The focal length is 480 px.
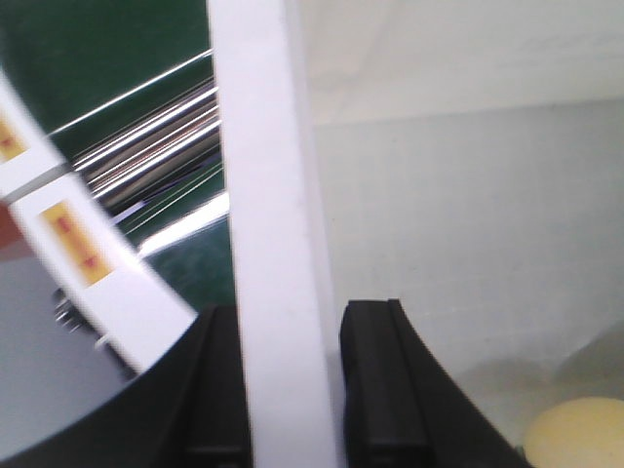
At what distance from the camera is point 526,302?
0.310m

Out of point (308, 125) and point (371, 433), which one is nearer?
point (371, 433)

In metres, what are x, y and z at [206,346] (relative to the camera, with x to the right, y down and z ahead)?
(-0.018, 0.025, 0.091)

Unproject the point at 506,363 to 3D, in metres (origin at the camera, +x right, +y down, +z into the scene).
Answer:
(0.130, 0.096, 0.306)

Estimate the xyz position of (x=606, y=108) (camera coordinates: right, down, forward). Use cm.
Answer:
(21.6, -7.2, 34.1)

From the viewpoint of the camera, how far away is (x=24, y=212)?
43.5 centimetres

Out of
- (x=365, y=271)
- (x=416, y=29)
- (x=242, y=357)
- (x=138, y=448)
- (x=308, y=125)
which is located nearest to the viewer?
(x=138, y=448)

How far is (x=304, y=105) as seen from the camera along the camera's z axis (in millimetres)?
112

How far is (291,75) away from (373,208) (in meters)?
0.213

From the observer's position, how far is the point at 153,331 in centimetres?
40.7

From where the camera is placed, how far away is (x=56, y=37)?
50.9 centimetres

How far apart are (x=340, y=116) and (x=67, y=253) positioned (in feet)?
0.804

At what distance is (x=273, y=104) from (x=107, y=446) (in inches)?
2.87

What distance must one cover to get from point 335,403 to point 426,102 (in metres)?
0.248

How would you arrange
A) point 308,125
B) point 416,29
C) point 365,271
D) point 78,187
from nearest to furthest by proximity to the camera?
1. point 308,125
2. point 416,29
3. point 365,271
4. point 78,187

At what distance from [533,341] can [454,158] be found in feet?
0.418

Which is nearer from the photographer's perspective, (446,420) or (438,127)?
(446,420)

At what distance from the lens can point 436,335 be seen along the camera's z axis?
30.2cm

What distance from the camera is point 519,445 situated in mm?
282

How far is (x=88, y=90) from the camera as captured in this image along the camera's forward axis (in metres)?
0.495

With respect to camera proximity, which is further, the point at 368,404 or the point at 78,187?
the point at 78,187

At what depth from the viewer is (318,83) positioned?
266 mm
